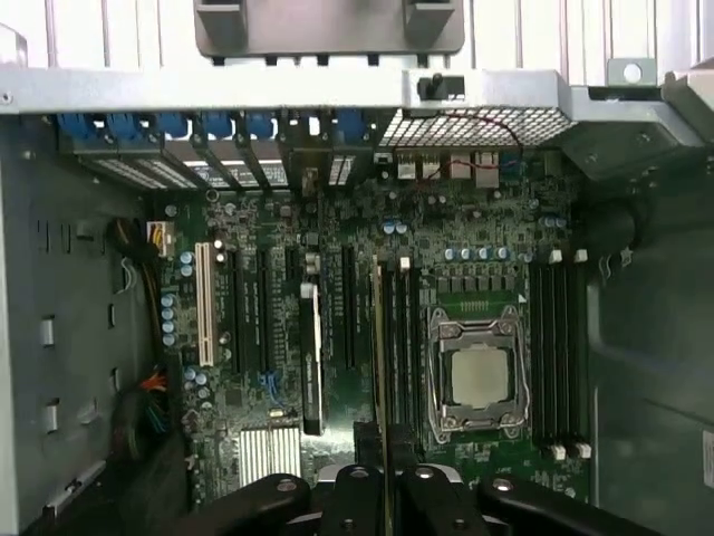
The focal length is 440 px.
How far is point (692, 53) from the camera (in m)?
0.37
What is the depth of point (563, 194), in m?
0.34
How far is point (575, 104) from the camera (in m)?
0.20
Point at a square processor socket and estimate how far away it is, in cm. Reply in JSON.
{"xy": [478, 375], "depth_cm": 32.9}
